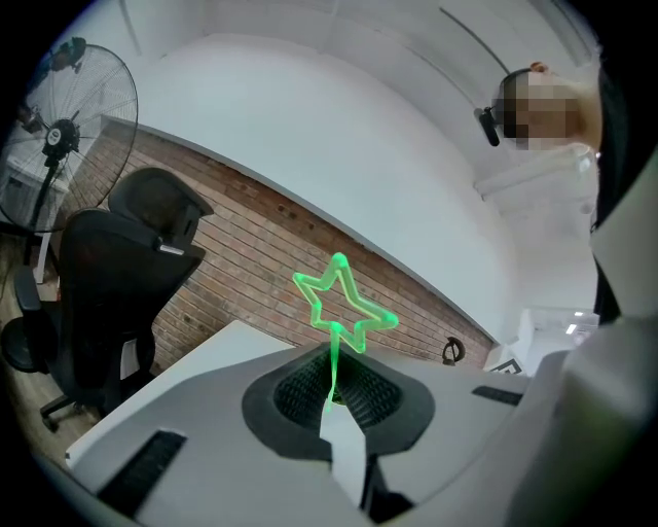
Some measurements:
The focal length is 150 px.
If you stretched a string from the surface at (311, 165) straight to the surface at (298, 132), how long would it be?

25.3 cm

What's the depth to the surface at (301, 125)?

73.7 cm

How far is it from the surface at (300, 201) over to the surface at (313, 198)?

7.0 cm

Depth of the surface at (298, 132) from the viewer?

73.0 cm

